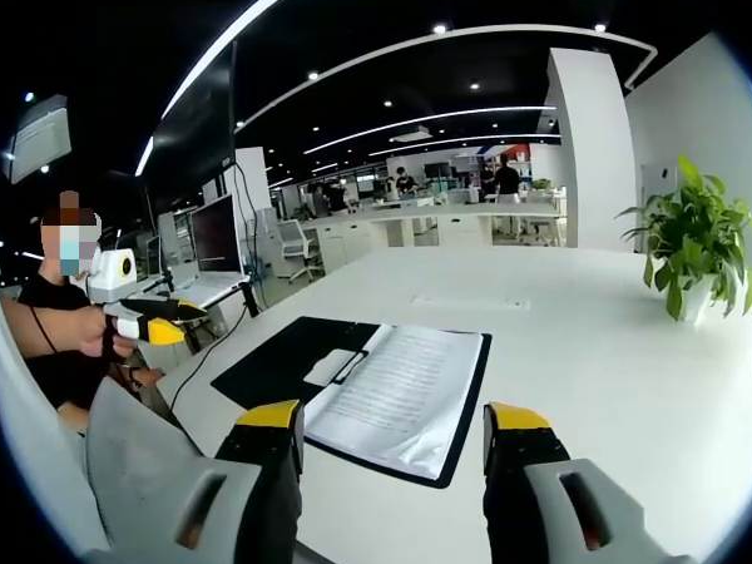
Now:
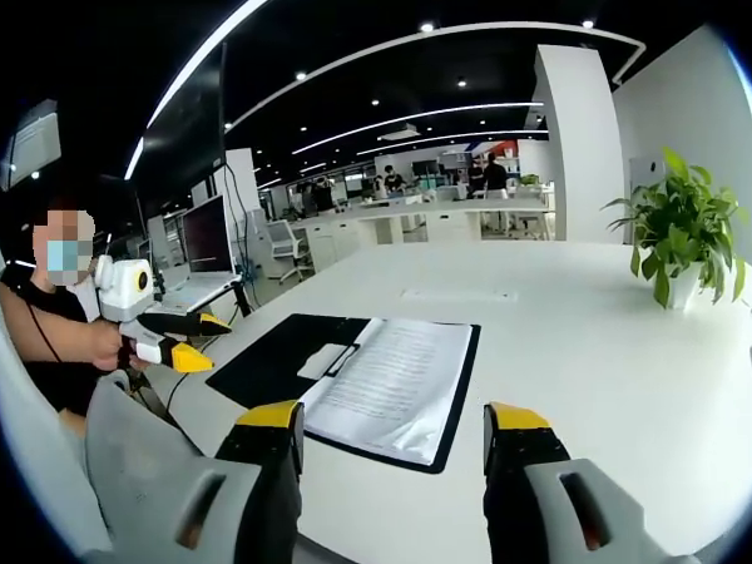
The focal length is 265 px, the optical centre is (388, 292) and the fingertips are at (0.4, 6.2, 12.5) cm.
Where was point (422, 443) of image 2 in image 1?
[429, 457]
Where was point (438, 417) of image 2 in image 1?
[445, 431]
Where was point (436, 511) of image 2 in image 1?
[440, 526]
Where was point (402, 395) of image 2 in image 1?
[410, 406]
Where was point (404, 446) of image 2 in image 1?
[410, 460]
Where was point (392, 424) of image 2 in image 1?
[400, 436]
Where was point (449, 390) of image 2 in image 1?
[458, 402]
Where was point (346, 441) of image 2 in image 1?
[351, 452]
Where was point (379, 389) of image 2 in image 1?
[386, 398]
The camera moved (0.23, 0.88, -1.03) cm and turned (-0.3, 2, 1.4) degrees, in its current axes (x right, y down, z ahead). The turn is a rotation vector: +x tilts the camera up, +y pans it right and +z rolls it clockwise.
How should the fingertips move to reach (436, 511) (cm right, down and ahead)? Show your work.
Same point in image 1: (440, 526)
Lens distortion: too large to triangulate
Depth: about 18.9 cm
Right of the camera: about 4.7 cm
Down from the camera: about 21.4 cm
From the fingertips = (right, down, depth) - fingertips = (4.7, 21.4, 18.9) - (0.4, 6.2, 12.5) = (4.3, 15.2, 6.4) cm
Between the fingers? no
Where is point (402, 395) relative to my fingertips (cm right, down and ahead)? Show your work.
Same point in image 1: (410, 406)
Lens distortion: small
With the camera's turn undone = (410, 406) rotated by (0.3, -2, -1.4) degrees = (403, 404)
Disparity in y = 404 - 395 = 9 px, too small to triangulate
Depth: about 34.3 cm
Right of the camera: about 1.9 cm
Down from the camera: about 14.1 cm
From the fingertips = (right, down, depth) - fingertips = (1.9, 14.1, 34.3) - (0.4, 6.2, 12.5) = (1.5, 7.9, 21.8) cm
Between the fingers? no
